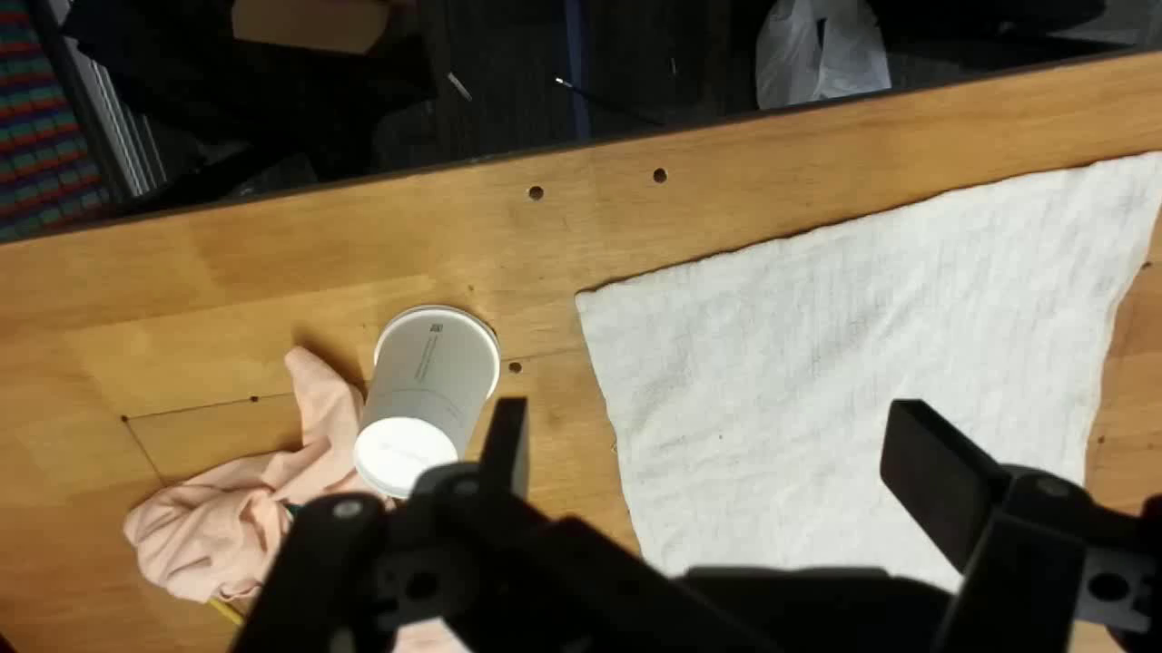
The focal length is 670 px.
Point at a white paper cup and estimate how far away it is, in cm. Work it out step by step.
Pixel: (438, 350)
Edges: (373, 378), (473, 426)
Apparent span = sqrt((473 - 373)^2 + (426 - 378)^2) = 111 px
True span ≈ 7.0 cm
Distance = focal length * true span / apparent span = 670 * 7.0 / 111 = 42.3 cm
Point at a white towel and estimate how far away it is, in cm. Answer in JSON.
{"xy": [938, 302], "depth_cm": 46.9}
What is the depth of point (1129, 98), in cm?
40.8
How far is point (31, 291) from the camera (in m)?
0.458
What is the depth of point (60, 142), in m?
1.063
